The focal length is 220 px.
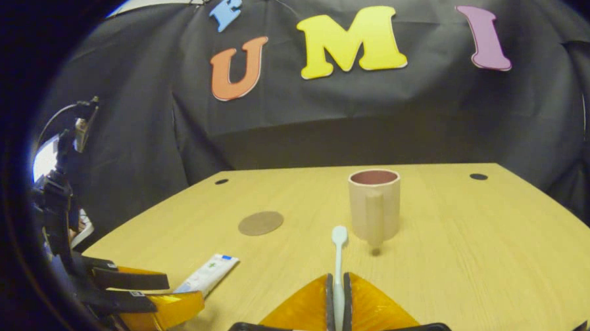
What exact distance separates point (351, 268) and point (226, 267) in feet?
0.581

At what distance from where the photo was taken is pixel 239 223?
416mm

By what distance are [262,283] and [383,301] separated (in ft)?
0.640

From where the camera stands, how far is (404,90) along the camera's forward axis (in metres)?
0.542

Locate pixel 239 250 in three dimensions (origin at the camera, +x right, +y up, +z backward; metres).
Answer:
(-0.099, -0.155, -0.318)

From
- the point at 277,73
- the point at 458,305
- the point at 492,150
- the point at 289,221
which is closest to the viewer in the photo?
the point at 458,305

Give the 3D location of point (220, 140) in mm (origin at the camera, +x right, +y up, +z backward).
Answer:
(-330, 124, -875)

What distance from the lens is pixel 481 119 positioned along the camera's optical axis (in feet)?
1.482

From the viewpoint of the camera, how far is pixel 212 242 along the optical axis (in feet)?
1.187

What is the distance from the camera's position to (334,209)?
40.8 centimetres

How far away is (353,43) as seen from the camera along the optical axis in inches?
22.62

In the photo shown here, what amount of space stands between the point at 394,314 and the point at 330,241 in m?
0.235

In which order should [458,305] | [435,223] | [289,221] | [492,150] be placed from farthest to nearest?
[492,150], [289,221], [435,223], [458,305]

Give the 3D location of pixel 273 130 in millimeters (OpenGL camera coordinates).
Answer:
(-80, 145, -759)

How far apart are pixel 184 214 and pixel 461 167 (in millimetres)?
853

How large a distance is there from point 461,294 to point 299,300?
19.0 cm

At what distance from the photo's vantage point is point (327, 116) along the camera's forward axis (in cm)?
67.3

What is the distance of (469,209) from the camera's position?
287mm

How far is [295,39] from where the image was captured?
0.662 meters

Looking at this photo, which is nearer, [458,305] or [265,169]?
[458,305]

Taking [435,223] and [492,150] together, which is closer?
[435,223]

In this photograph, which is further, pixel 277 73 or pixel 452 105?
pixel 277 73

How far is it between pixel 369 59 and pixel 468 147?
1.511ft
